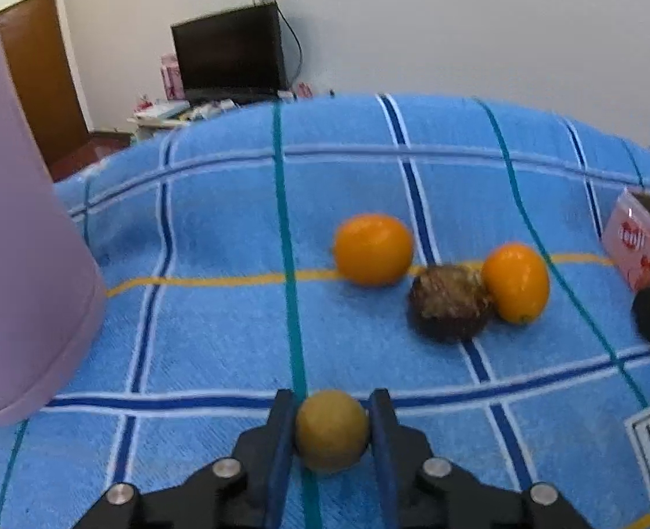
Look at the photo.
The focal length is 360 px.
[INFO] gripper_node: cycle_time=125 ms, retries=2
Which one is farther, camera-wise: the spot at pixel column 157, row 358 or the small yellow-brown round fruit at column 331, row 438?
the spot at pixel column 157, row 358
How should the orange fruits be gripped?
Gently, to avoid bruising them.
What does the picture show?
A gripper holds a small round yellow-brown object over a blue striped cloth, with two orange fruits and a dark brown round object lying on it and a screen in the background.
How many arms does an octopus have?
An octopus has eight arms.
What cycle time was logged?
The logged cycle time was 125 ms.
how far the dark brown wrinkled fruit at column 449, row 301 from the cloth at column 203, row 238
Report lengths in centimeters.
about 14.4 cm
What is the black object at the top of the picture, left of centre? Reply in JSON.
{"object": "screen"}
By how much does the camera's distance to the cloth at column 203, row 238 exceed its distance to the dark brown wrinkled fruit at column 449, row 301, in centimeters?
about 5.9 cm
